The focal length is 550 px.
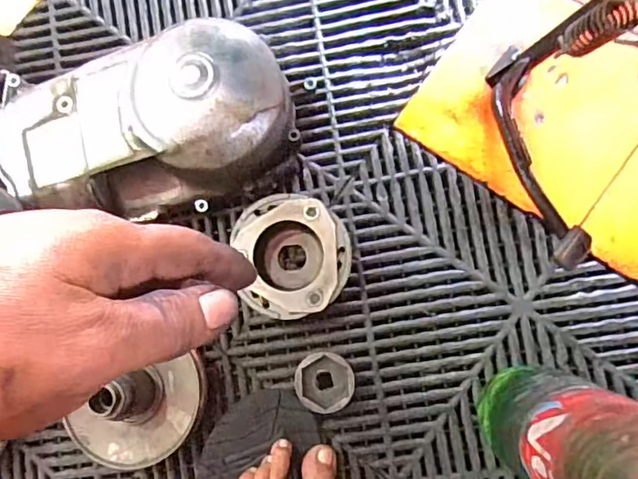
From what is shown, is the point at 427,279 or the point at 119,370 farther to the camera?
the point at 427,279

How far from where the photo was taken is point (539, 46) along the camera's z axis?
1.667 ft

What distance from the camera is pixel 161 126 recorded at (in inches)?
18.71

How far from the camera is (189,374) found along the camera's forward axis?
19.49 inches

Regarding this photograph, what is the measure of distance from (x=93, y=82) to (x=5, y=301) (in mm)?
415

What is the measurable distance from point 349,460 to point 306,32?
42.9cm

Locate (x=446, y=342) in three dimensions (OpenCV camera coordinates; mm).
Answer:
(120, 97, 523)

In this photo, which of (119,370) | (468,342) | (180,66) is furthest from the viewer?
(468,342)

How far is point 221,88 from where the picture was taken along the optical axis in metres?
0.464

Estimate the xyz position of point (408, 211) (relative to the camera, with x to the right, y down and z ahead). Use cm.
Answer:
(8.6, -2.6, 54.0)

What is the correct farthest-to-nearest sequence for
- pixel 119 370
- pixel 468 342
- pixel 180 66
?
pixel 468 342, pixel 180 66, pixel 119 370

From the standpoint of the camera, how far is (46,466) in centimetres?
52.9

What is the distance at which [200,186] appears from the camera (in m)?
0.527

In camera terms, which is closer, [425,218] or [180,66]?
[180,66]

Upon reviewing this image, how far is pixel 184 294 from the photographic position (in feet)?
0.605

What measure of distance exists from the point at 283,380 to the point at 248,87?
0.905ft

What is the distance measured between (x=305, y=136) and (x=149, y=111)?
0.153 meters

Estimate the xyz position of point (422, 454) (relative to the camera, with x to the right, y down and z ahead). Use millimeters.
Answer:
(95, 197, 505)

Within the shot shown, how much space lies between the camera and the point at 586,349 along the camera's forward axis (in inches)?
20.05

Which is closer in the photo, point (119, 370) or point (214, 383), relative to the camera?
point (119, 370)

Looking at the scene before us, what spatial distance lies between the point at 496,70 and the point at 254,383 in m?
0.378

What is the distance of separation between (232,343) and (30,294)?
1.334ft

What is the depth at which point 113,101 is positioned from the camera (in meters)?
0.491
